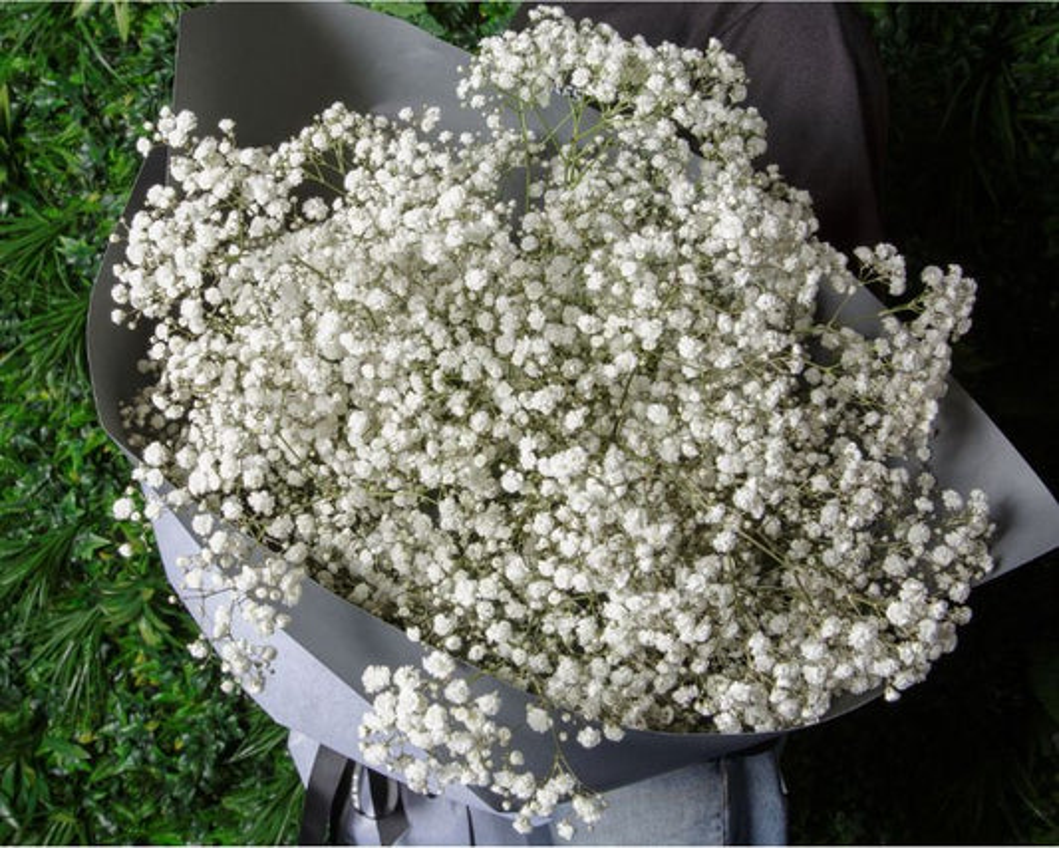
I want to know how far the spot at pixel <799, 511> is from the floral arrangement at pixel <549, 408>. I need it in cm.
15.8 cm.
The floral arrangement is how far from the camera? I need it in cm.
90.2 cm.
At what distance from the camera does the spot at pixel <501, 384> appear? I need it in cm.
91.0 cm.
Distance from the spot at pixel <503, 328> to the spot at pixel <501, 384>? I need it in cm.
2.8 cm.
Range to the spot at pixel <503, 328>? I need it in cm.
90.7 cm.
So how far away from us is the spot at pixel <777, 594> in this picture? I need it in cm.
99.1 cm.
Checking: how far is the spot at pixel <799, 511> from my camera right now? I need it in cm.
96.3 cm.
